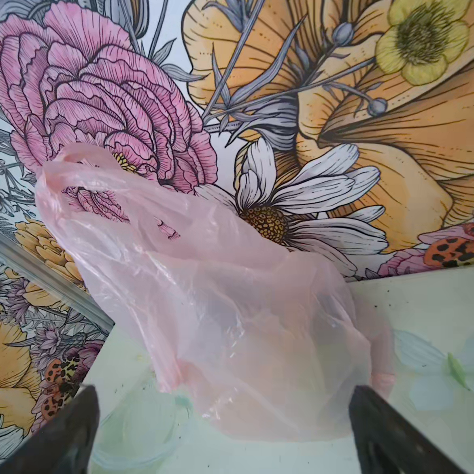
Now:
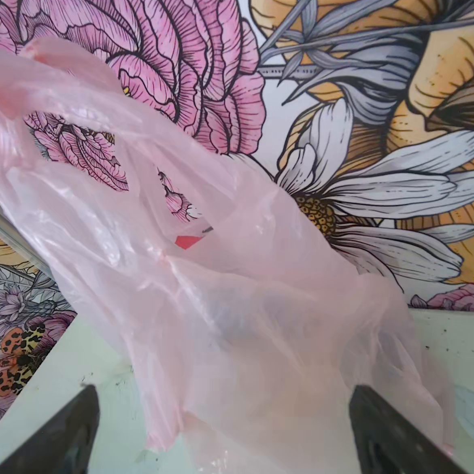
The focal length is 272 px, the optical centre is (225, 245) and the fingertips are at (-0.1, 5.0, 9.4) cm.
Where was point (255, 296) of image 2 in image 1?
[203, 268]
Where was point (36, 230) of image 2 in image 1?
[76, 248]
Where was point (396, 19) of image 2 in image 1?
[276, 89]
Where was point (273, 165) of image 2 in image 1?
[231, 187]
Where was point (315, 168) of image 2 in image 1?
[259, 185]
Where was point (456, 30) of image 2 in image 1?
[311, 90]
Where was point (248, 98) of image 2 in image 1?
[202, 146]
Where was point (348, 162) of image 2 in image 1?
[279, 177]
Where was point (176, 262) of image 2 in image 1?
[152, 254]
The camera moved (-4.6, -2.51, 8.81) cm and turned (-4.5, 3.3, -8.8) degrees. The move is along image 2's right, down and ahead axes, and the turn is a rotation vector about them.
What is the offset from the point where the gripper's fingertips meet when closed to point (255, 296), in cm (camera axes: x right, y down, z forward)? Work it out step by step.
In image 1: (203, 268)
Lens distortion: small
Corrected for the turn = (203, 268) rotated by (4.5, -3.3, 8.8) degrees = (186, 242)
Shift in x = 186 - 255 = -69 px
Pixels from centre = 186 - 225 = -39 px
Depth = (focal length · move right - pixels from centre · move ahead) / shift = (272 · (-4.6) - (-39) · 8.81) / (-69) = (-1251.2 - (-343.59)) / (-69) = -907.61 / (-69) = 13.2 cm
Right of the camera ≈ 1.4 cm
Down from the camera ≈ 2.3 cm
Offset = (right, down, depth) - fingertips = (1.4, 2.3, 13.2) - (-0.1, 5.0, 9.4) = (1.5, -2.7, 3.8) cm
Would closing now pinch that exact spot? no
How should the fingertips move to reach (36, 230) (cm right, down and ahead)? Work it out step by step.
In image 1: (76, 248)
Lens distortion: small
Corrected for the turn = (76, 248) rotated by (4.5, -3.3, 8.8) degrees = (57, 201)
Shift in y = 201 - 230 = -29 px
Pixels from centre = 201 - 245 = -44 px
Depth = (focal length · move down - pixels from centre · move ahead) / shift = (272 · (-2.51) - (-44) · 8.81) / (-29) = (-682.72 - (-387.64)) / (-29) = -295.08 / (-29) = 10.2 cm
Right of the camera = (x - centre x) · depth / focal length = (36 - 225) · 10.2 / 272 = -7.1 cm
Down from the camera = (y - centre y) · depth / focal length = (230 - 245) · 10.2 / 272 = -0.6 cm
Offset = (right, down, depth) - fingertips = (-7.1, -0.6, 10.2) - (-0.1, 5.0, 9.4) = (-7.0, -5.6, 0.8) cm
Would closing now pinch that exact spot? no
